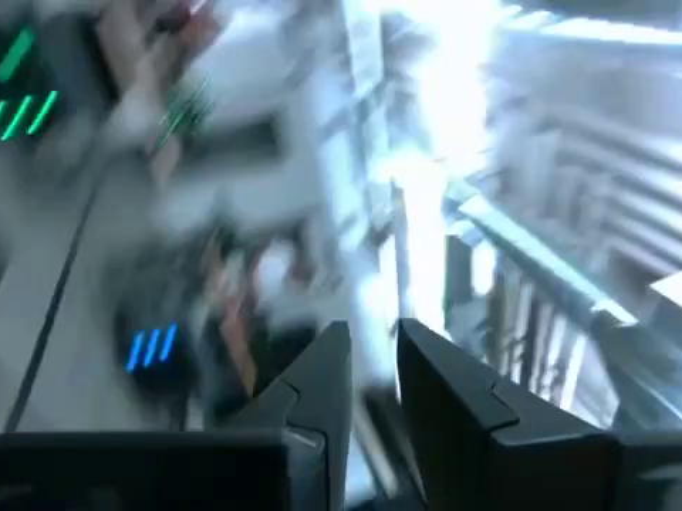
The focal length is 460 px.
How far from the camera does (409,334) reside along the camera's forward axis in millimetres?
96

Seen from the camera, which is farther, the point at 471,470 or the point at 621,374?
the point at 621,374

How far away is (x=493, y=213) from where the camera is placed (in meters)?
1.649

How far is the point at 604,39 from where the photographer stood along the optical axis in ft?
4.667

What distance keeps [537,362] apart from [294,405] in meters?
2.295

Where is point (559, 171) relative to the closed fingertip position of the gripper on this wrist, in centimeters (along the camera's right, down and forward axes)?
(76.8, -32.1, 154.2)

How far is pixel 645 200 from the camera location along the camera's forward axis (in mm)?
1554

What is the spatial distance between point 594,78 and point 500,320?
0.975m

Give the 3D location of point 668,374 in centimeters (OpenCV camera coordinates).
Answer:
(121.8, 44.2, 171.8)

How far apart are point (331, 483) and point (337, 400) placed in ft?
0.037

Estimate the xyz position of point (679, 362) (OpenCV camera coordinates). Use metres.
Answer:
(1.217, 0.386, 1.660)

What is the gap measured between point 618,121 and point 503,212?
0.452 meters

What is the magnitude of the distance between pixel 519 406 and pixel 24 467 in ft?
0.190

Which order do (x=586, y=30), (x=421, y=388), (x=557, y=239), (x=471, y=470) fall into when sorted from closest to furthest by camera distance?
(x=471, y=470), (x=421, y=388), (x=586, y=30), (x=557, y=239)

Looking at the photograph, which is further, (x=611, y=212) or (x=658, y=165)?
(x=611, y=212)

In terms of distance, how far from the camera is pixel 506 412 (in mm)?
63

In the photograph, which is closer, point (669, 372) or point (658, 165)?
point (658, 165)

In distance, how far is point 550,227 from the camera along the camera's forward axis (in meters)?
1.762

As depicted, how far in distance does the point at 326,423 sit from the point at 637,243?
1897mm

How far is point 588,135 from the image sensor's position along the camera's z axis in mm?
1558

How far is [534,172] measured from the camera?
1651 mm

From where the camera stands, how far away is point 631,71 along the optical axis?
1.404 m

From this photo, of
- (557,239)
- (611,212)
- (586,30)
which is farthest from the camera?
(557,239)

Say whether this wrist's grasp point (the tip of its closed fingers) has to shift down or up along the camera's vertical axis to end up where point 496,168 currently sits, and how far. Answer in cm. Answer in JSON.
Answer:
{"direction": "up", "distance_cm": 32.3}

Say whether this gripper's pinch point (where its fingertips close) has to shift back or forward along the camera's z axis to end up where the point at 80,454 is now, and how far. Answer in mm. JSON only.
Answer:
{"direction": "back", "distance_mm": 75}

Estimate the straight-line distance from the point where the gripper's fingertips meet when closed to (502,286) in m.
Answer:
1.895

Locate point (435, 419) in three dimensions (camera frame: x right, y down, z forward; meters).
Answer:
(0.016, 0.028, 0.078)
